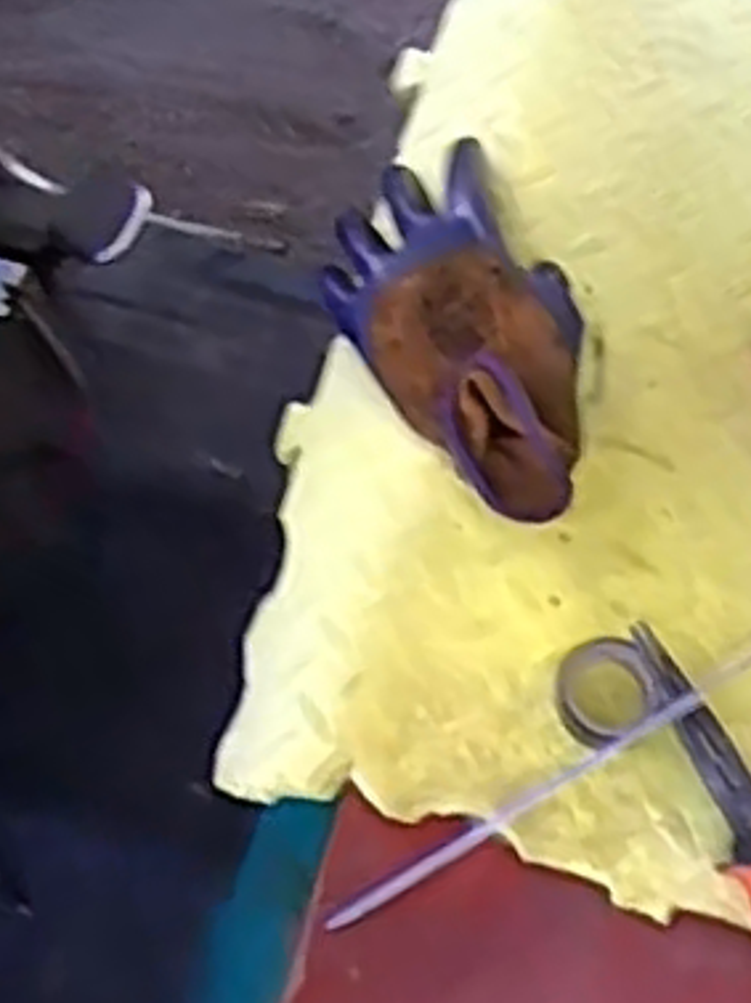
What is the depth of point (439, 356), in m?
0.704
